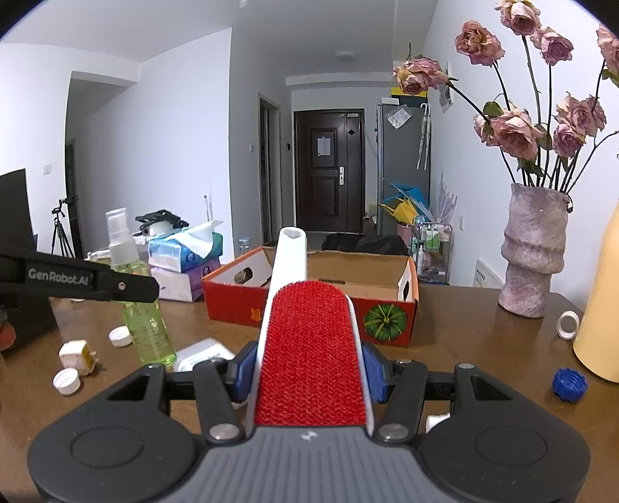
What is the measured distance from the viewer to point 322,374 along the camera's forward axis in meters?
0.11

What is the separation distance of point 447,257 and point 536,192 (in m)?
1.64

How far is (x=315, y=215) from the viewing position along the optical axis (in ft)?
15.86

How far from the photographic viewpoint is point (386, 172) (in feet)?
9.08

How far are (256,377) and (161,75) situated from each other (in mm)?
3680

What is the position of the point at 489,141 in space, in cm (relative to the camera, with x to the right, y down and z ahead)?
(34.4, -26.7, 43.2)

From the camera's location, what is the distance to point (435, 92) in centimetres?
208.1

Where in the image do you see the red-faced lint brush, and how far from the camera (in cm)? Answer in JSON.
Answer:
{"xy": [311, 348], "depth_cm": 12.3}

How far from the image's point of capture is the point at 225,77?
2285 millimetres

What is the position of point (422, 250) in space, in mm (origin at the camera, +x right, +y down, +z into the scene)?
(780, -205, 1914)

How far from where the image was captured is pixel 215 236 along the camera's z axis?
1.888 ft

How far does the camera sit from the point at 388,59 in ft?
9.83

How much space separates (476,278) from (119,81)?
406.0 centimetres

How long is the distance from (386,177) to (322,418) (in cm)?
301.3

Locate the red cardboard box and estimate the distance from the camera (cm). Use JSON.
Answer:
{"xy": [387, 309], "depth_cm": 36.6}

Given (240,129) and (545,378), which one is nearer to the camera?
(545,378)

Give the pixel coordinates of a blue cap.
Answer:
(569, 384)

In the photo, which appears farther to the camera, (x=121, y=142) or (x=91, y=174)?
(x=91, y=174)

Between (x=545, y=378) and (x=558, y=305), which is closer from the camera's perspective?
(x=545, y=378)

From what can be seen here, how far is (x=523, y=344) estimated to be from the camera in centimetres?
35.4
